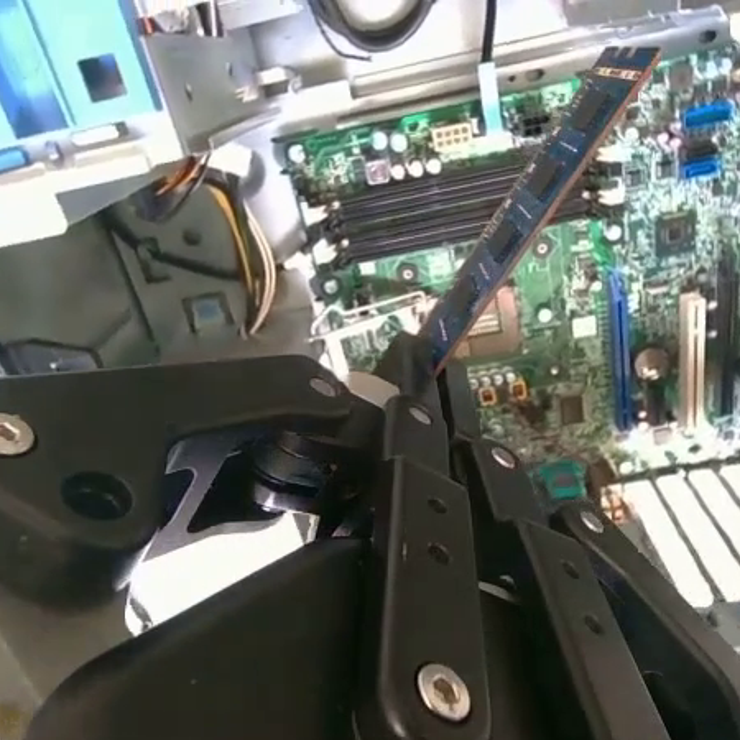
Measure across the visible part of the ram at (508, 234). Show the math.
Actual size: about 7.9 cm
Opposite edges: (428, 352), (636, 48)
Size in the image = sqrt((636 - 428)^2 + (352 - 48)^2) = 368 px
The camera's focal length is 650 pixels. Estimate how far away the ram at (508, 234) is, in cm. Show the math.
Distance from the camera = focal length * actual size / size in the image = 650 * 7.9 / 368 = 14.0 cm
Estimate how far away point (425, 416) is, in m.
0.125
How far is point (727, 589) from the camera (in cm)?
33.6
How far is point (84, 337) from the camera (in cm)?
30.4
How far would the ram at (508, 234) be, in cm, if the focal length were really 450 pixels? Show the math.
Distance from the camera = focal length * actual size / size in the image = 450 * 7.9 / 368 = 9.7 cm
